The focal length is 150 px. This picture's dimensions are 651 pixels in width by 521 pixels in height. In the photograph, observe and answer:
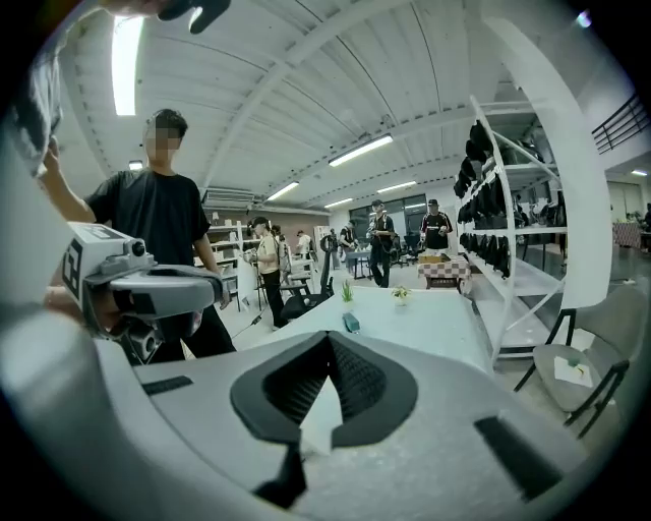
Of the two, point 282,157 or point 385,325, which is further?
point 282,157

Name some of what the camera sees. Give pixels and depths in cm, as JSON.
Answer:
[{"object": "stapler", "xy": [352, 322], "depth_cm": 44.5}]

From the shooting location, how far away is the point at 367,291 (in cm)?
85.3

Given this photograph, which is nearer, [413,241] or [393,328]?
[393,328]

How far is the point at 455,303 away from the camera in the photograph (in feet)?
1.69

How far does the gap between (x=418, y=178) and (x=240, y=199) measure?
5399 millimetres

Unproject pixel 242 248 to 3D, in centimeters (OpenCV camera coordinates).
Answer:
(-228.0, -20.1, 382.5)

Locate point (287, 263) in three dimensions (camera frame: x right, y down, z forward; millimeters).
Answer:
(-519, 88, 1954)

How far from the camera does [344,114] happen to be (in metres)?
1.48

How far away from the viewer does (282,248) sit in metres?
2.00

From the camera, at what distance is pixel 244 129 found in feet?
5.70

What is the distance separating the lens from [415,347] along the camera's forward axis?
0.35 metres

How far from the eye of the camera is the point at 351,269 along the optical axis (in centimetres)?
414.8

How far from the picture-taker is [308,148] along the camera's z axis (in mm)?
2533

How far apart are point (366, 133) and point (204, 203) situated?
13.255 feet

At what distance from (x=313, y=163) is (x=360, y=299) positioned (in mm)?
3330

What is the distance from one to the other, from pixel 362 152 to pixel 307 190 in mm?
2740

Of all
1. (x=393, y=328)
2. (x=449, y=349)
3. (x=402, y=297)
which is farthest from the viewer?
(x=402, y=297)
